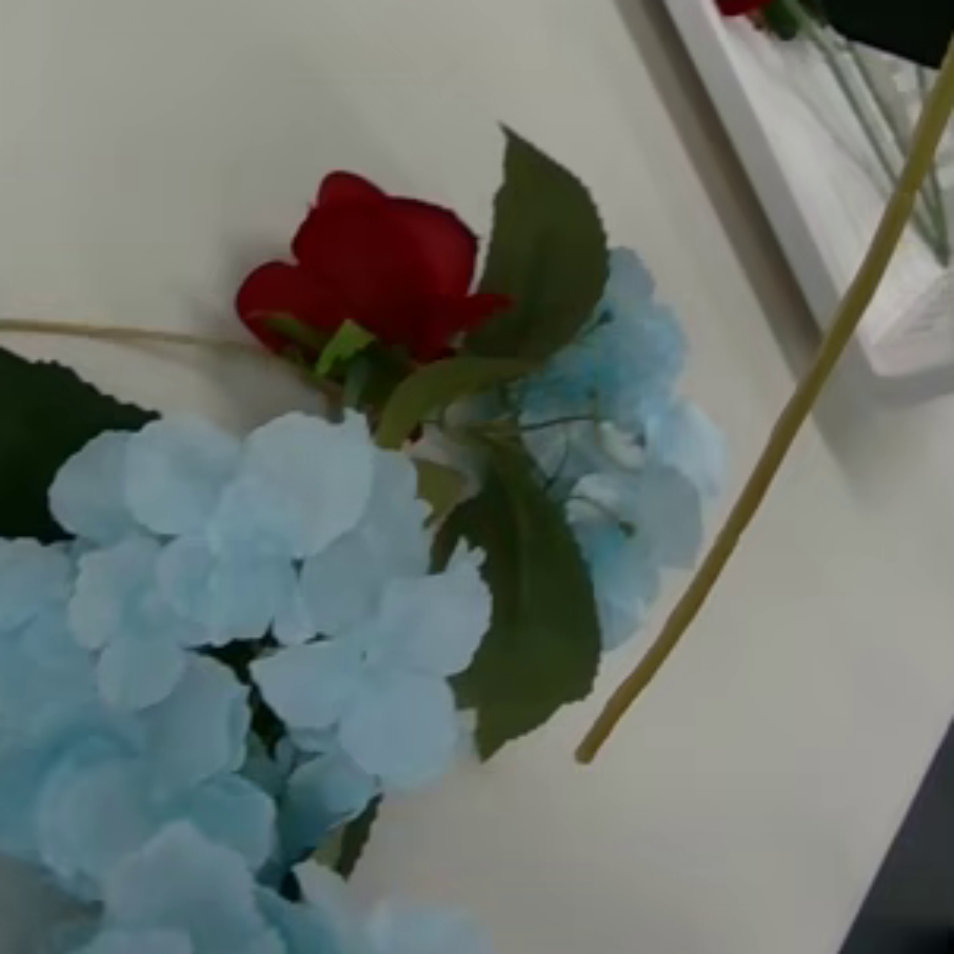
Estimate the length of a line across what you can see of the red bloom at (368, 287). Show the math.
True size ≈ 6.5 cm
Edges: (299, 231), (447, 350)
Apparent size = √((447 - 299)² + (350 - 231)²) = 190 px
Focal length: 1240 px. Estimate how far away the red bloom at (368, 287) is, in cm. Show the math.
Distance = focal length × true size / apparent size = 1240 × 6.5 / 190 = 42.4 cm
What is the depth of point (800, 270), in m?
0.697
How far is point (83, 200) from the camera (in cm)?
41.4
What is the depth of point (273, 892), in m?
0.306
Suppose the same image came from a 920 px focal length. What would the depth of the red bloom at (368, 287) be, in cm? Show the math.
Distance = focal length × true size / apparent size = 920 × 6.5 / 190 = 31.5 cm
